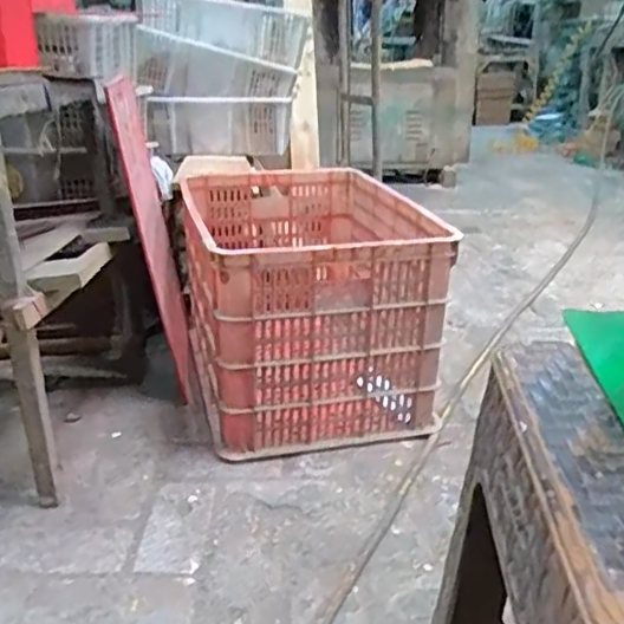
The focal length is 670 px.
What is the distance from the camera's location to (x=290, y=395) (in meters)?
1.141

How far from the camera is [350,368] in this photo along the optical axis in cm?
115.3

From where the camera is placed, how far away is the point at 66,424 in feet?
4.159

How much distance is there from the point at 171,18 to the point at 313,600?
175.9cm

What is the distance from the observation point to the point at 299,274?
1.069 metres

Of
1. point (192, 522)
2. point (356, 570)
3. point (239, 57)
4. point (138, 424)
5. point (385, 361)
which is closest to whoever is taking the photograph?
point (356, 570)

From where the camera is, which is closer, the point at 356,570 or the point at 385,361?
the point at 356,570

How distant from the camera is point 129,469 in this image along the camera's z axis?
1150mm

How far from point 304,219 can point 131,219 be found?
501mm

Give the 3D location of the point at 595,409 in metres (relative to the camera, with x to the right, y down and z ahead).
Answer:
(0.165, 0.057, 0.388)

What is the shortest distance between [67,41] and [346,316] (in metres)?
0.839

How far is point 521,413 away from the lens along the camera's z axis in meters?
0.381

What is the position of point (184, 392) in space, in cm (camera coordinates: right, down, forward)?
(-26.2, 16.7, 137.8)

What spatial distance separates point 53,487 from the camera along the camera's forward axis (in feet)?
3.467

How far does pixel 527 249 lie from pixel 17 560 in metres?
1.909

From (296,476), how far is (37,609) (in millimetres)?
439

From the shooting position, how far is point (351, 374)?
1.161 meters

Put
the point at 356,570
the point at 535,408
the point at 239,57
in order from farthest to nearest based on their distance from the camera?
the point at 239,57 → the point at 356,570 → the point at 535,408

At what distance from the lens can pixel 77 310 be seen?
1.539 metres

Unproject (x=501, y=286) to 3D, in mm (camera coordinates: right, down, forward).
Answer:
(569, -76, 2002)

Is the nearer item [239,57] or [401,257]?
[401,257]

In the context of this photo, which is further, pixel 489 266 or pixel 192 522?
pixel 489 266

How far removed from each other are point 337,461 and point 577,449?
86.3 cm
